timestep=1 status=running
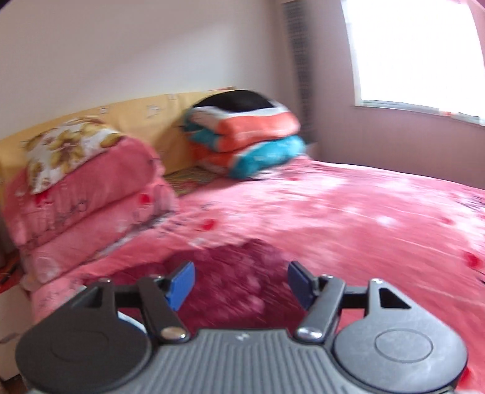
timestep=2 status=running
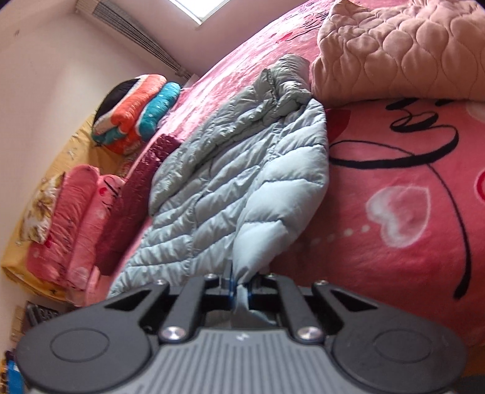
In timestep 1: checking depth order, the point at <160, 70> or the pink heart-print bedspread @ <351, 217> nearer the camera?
The pink heart-print bedspread @ <351, 217>.

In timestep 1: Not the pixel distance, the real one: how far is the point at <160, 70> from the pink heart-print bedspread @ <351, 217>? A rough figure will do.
129 cm.

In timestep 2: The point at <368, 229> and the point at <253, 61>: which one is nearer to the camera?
The point at <368, 229>.

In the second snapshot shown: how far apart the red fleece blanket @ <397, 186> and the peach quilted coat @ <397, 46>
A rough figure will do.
16 cm.

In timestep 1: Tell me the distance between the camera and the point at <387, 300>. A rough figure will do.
7 cm.

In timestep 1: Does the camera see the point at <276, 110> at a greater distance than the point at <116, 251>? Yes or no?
Yes.

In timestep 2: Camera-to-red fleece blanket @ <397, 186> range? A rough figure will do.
16 cm.

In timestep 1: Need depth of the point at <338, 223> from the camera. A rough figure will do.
66 cm.

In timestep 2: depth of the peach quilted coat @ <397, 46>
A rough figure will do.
17 cm.

